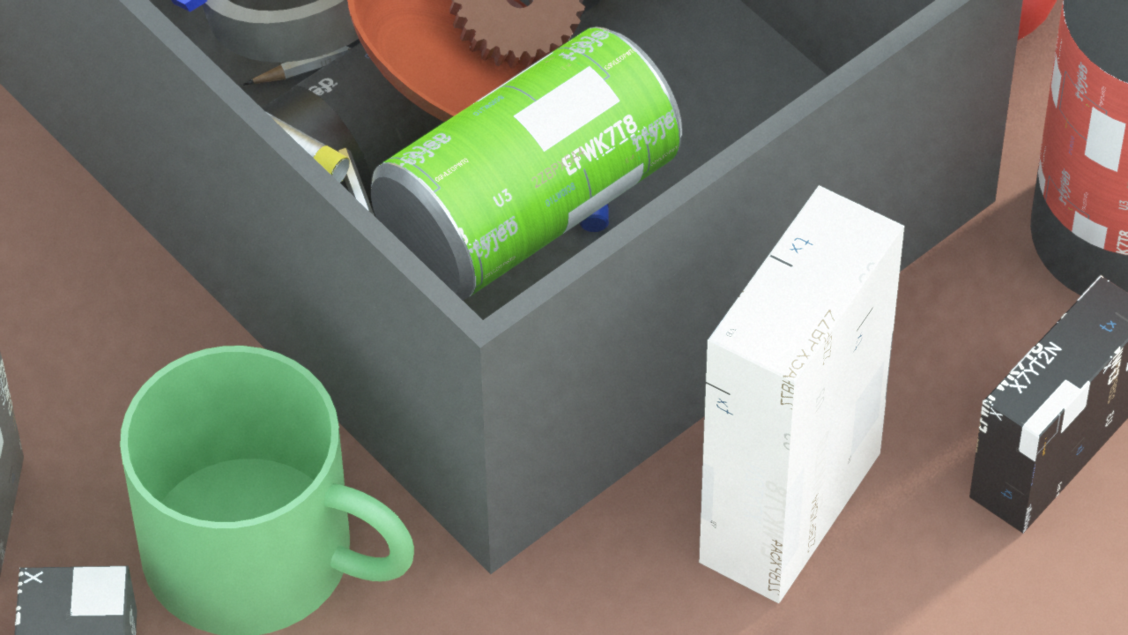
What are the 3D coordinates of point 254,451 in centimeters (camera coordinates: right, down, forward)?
(-13.4, 5.8, 169.1)

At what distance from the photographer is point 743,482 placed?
1598 mm

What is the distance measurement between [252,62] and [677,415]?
0.284 metres

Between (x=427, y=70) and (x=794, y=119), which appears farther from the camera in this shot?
(x=427, y=70)

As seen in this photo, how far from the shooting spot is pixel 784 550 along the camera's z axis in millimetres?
1625

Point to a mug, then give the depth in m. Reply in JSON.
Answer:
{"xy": [240, 467], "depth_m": 1.694}

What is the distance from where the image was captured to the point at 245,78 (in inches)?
71.57

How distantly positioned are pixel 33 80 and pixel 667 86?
31.7 cm

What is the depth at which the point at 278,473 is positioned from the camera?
169.2 centimetres

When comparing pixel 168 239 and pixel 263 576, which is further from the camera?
pixel 168 239

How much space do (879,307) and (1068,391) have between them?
98 mm

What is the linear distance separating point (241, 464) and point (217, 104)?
0.175 m

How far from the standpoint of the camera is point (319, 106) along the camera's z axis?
1.732 meters

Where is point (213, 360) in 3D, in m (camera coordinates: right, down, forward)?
(-0.146, 0.018, 1.633)

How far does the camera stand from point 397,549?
5.281ft

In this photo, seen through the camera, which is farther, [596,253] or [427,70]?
[427,70]

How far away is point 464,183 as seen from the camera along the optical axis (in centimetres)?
159.8

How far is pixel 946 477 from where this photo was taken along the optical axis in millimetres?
1693
